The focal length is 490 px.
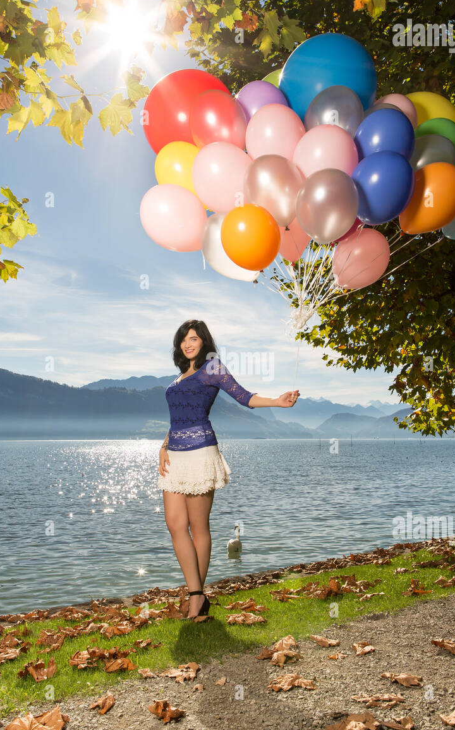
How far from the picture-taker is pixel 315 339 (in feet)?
40.1

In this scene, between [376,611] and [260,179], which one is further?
[376,611]

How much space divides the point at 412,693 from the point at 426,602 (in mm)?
2567

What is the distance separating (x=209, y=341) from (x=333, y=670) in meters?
3.43

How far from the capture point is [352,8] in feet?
28.2

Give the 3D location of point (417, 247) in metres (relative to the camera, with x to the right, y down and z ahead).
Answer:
(2.88, -1.78, 7.54)

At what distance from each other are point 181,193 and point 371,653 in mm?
4693

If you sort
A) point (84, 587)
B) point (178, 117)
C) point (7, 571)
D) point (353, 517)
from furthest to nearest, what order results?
point (353, 517), point (7, 571), point (84, 587), point (178, 117)

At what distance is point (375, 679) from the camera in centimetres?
383

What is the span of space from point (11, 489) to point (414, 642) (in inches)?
2161

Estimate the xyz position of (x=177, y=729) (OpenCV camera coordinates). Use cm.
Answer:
(-34, 249, 325)

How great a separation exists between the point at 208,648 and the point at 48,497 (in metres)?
43.9

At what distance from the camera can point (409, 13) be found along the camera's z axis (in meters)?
7.89

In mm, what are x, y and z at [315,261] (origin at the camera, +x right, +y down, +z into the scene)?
(884, -1026, 4982)

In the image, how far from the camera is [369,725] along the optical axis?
3.12 metres

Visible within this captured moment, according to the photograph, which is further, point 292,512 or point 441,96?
point 292,512

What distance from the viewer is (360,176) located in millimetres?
4270

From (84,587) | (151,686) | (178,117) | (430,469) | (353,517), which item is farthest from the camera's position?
(430,469)

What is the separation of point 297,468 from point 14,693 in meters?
75.4

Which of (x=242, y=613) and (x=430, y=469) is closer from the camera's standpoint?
(x=242, y=613)

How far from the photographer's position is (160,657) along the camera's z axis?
14.6ft

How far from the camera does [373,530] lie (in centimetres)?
1865

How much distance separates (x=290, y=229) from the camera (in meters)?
4.92
